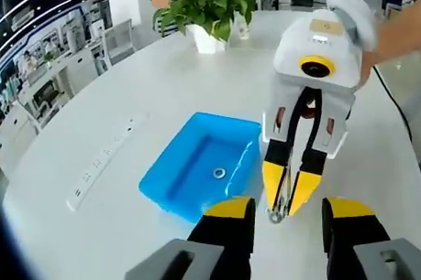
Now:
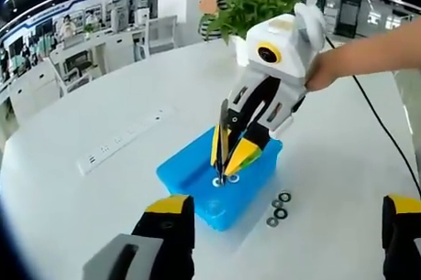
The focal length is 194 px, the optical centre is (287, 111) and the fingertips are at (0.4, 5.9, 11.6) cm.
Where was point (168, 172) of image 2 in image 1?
[151, 184]
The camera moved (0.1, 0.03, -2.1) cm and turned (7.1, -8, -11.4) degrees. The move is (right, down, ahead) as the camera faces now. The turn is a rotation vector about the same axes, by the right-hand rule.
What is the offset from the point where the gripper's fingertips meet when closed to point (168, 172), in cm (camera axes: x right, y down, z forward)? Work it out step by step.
Match in image 1: (151, 184)
Lens distortion: too large to triangulate
Estimated depth ≈ 23.1 cm
Right of the camera ≈ -17.1 cm
Down from the camera ≈ 8.8 cm
Offset = (right, down, depth) - fingertips = (-17.1, 8.8, 23.1) - (0.4, 5.9, 11.6) = (-17.5, 2.9, 11.5) cm
If I closed now, would that point be between the fingertips? no
